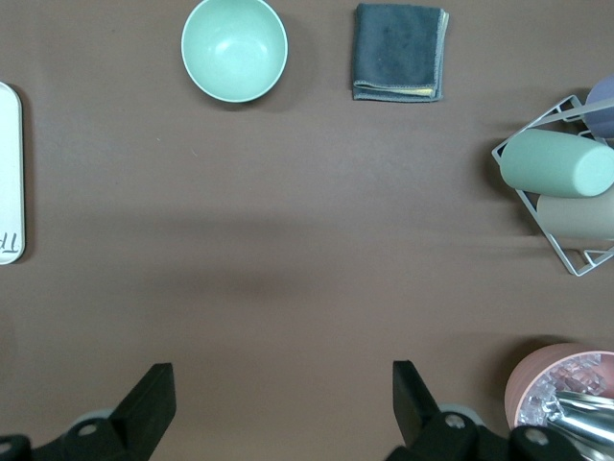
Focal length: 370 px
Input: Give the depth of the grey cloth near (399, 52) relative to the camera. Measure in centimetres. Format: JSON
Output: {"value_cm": 50.3}
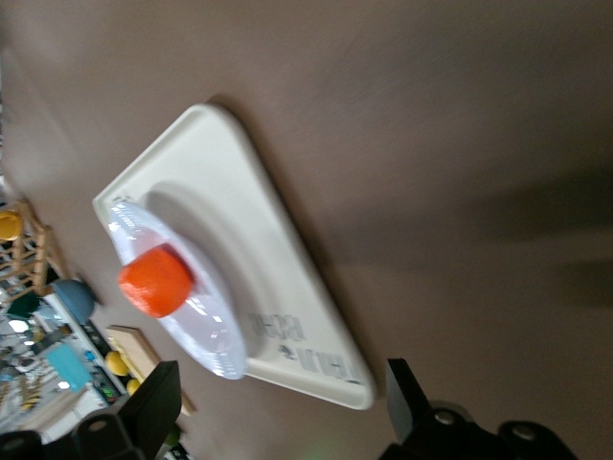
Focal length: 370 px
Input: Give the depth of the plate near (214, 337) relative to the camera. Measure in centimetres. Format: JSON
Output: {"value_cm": 41.7}
